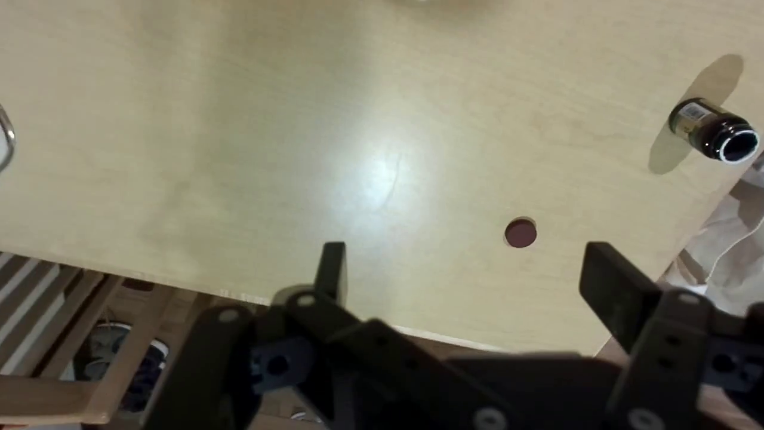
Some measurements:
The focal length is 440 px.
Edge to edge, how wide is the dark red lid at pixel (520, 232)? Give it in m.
0.04 m.

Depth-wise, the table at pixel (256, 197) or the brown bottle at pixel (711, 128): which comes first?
The brown bottle.

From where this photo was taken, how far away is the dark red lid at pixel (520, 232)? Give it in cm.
59 cm.

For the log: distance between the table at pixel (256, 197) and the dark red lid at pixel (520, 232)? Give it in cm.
35 cm.

